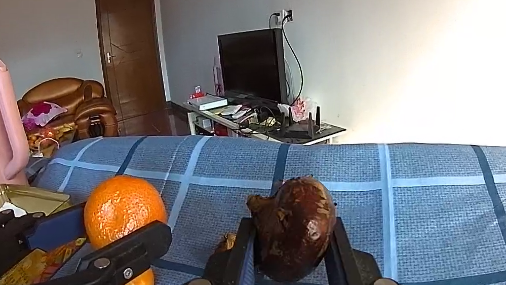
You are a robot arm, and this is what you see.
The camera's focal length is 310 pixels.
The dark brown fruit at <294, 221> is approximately 0.027 m in width.
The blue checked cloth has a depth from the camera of 0.248 m.
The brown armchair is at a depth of 3.161 m.
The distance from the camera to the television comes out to 1.877 m.
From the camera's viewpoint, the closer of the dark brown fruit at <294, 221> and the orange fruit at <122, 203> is the dark brown fruit.
